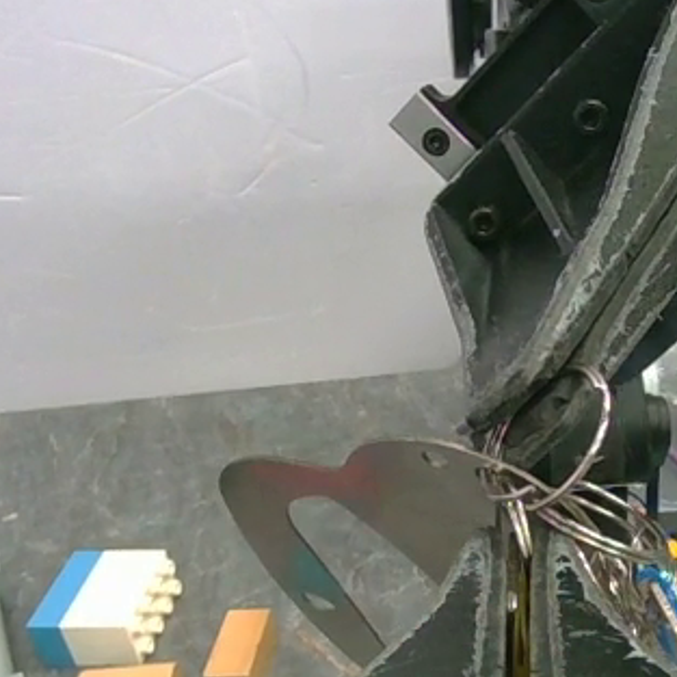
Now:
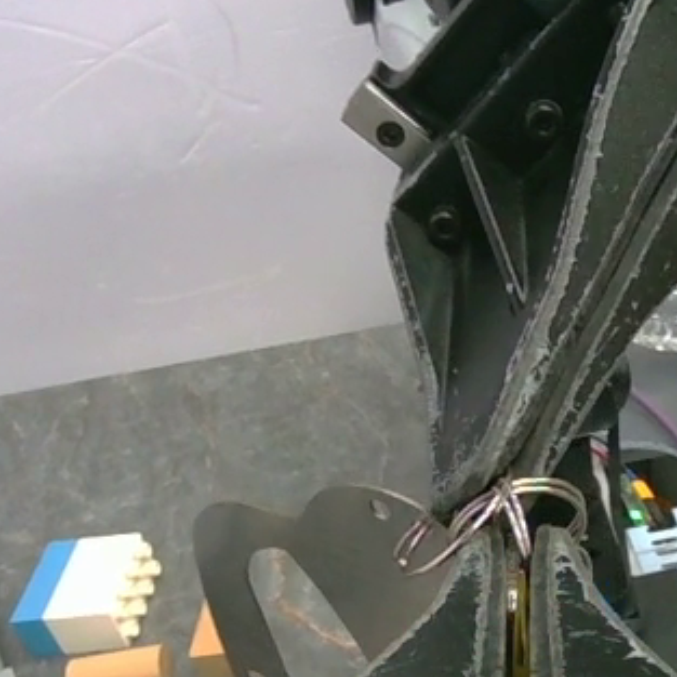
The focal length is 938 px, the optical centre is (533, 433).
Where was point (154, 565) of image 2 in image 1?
[175, 584]
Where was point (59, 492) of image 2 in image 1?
[87, 505]
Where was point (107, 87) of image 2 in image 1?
[178, 117]
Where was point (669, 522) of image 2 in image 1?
out of view
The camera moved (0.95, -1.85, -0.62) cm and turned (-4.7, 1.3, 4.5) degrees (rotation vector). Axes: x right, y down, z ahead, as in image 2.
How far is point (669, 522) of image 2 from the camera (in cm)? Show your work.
In image 1: out of view, so can't triangulate
Depth by eye ~ 57.5 cm
